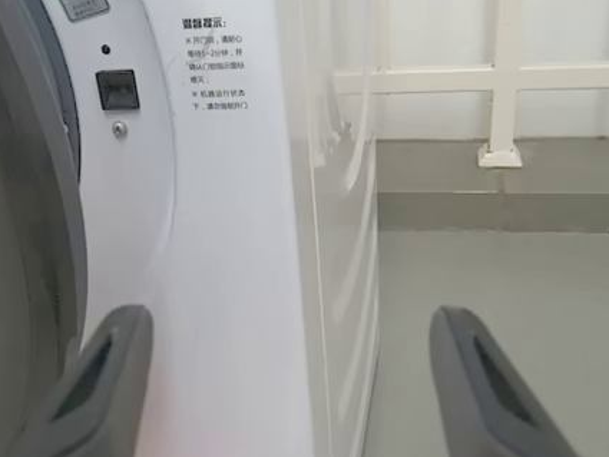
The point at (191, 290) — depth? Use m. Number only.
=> 0.409
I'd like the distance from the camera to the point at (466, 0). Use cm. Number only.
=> 116.9
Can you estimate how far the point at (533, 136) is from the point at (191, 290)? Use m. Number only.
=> 1.075
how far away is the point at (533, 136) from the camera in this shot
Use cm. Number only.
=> 133.9
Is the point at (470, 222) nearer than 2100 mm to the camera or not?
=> yep
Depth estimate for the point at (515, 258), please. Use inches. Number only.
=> 43.4
